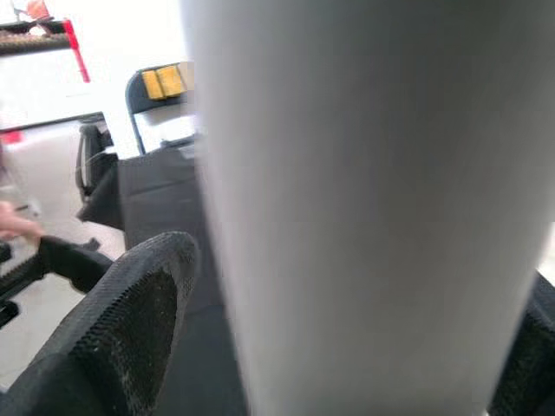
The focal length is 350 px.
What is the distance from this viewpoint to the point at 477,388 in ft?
0.202

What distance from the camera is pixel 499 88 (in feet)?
0.116

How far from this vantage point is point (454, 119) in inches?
1.42

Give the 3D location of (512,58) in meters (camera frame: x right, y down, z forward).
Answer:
(0.023, -0.014, 0.034)

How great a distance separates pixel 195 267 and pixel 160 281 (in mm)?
21

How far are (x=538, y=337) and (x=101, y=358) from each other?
0.072 meters

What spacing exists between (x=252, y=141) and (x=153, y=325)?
4.9 cm

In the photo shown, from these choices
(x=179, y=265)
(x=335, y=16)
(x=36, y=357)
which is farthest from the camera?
(x=179, y=265)

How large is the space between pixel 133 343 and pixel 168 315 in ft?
0.044

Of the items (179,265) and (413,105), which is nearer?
(413,105)

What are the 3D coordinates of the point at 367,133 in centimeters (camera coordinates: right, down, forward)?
(0.9, -0.7, 3.7)

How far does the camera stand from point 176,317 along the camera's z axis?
0.267ft

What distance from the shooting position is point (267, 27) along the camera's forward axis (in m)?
0.034

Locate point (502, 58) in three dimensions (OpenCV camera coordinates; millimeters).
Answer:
(22, -14, 34)

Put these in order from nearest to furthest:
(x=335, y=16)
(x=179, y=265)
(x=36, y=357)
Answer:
(x=335, y=16) → (x=36, y=357) → (x=179, y=265)

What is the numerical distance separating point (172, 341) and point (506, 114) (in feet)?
0.241

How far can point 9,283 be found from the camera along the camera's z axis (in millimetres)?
209

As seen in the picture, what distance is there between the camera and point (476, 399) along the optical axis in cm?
6.3

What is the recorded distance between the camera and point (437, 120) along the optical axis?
36mm

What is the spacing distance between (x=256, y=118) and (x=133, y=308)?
0.046 metres

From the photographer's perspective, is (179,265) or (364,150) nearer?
(364,150)

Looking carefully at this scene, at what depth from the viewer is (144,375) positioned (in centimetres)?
6.6
